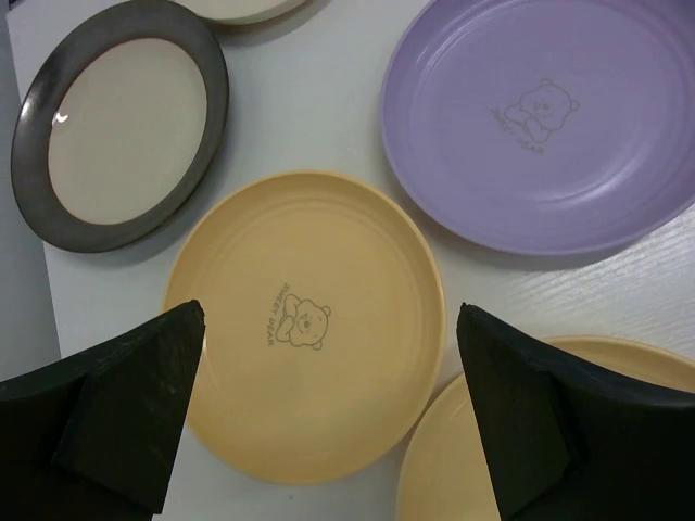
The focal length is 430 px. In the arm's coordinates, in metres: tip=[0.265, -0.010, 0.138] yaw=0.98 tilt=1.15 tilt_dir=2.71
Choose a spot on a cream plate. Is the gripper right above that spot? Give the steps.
Cream plate: pixel (312, 276)
Where the gripper would land: (405, 337)
Gap right in the image ~ -0.062 m
Gap up in the image ~ 0.043 m
Image right, in the arm's axes = (cos(yaw), sin(yaw)) = (cos(0.98), sin(0.98)) = (0.557, 0.830)
Image up, in the arm's axes = (-sin(yaw), cos(yaw)) = (-0.830, 0.557)
Move = gap right * image right + gap up * image up = -0.062 * (0.557, 0.830) + 0.043 * (-0.830, 0.557) = (-0.070, -0.028) m
New position = tip + move = (0.265, -0.010) + (-0.070, -0.028) = (0.195, -0.038) m
Length of the move = sqrt((-0.070)**2 + (-0.028)**2) = 0.075 m
Lined up (within 0.02 m)? 0.075 >= 0.02, so no
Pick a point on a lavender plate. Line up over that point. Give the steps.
Lavender plate: pixel (539, 116)
Where the gripper would land: (405, 337)
Gap right in the image ~ 0.092 m
Gap up in the image ~ 0.135 m
Image right, in the arm's axes = (cos(yaw), sin(yaw)) = (cos(0.98), sin(0.98)) = (0.557, 0.830)
Image up, in the arm's axes = (-sin(yaw), cos(yaw)) = (-0.830, 0.557)
Move = gap right * image right + gap up * image up = 0.092 * (0.557, 0.830) + 0.135 * (-0.830, 0.557) = (-0.061, 0.152) m
New position = tip + move = (0.265, -0.010) + (-0.061, 0.152) = (0.204, 0.142) m
Length of the move = sqrt((-0.061)**2 + 0.152**2) = 0.164 m
Already lined up (within 0.02 m)? 0.164 >= 0.02, so no
